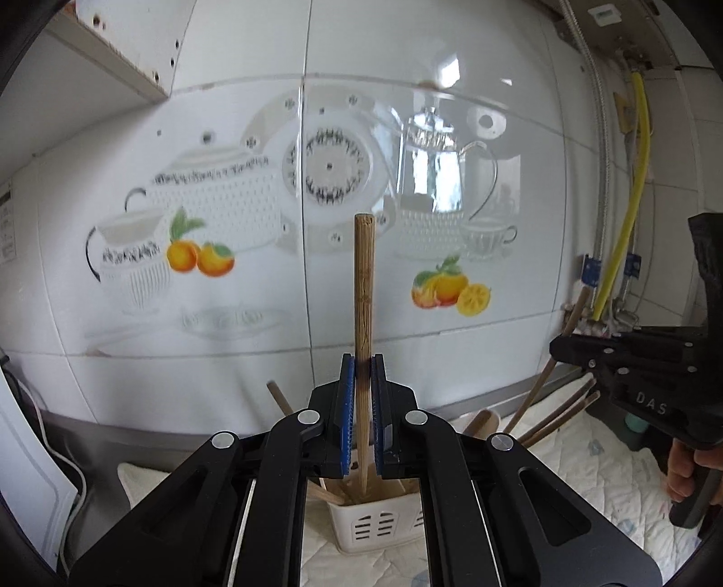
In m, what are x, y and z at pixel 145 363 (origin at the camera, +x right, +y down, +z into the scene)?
(-0.229, 0.074, 0.217)

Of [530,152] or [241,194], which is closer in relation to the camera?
[241,194]

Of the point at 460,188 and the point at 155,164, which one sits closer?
the point at 155,164

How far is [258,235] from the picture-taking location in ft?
0.71

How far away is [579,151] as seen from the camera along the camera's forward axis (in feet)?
0.89

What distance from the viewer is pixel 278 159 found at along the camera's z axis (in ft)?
0.66

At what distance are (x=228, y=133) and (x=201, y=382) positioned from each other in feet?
0.78

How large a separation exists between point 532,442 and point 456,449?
9.02 inches

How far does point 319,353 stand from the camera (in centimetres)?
26.2

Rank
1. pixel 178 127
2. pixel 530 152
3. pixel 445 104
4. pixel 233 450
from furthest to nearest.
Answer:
pixel 530 152 > pixel 445 104 > pixel 178 127 > pixel 233 450

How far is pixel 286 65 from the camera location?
0.572 ft

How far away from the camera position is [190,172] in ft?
0.60

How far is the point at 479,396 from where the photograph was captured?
0.34 meters

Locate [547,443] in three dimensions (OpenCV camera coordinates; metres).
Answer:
(0.307, 0.254, 0.341)

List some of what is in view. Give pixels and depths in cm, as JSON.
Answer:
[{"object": "upright light chopstick", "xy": [364, 288], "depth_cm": 10.2}, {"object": "white holder", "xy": [384, 528], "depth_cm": 19.8}]

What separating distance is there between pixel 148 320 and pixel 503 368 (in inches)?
16.73

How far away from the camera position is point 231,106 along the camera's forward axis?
0.575ft

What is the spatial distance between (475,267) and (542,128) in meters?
0.21
